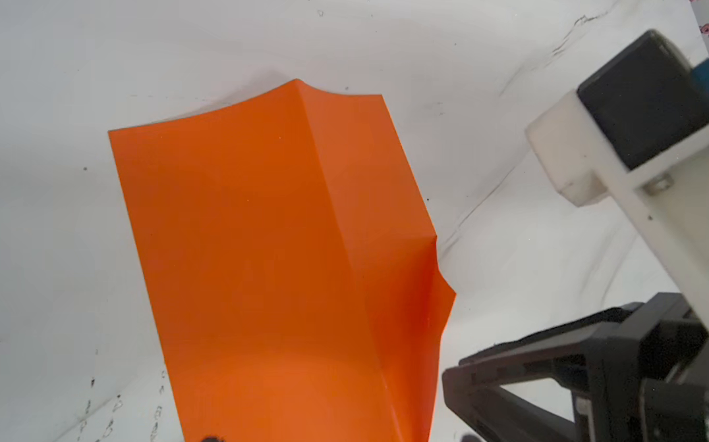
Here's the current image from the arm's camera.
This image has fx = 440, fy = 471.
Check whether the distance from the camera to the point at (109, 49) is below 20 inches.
Yes.
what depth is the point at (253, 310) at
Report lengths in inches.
Approximately 8.8 inches.
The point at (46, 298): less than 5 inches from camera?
No.
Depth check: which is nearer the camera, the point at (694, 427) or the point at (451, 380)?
The point at (694, 427).
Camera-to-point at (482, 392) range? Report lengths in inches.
Approximately 7.4 inches.
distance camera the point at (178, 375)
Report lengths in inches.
Approximately 7.9 inches.
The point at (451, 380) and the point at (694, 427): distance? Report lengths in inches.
Approximately 3.9 inches.
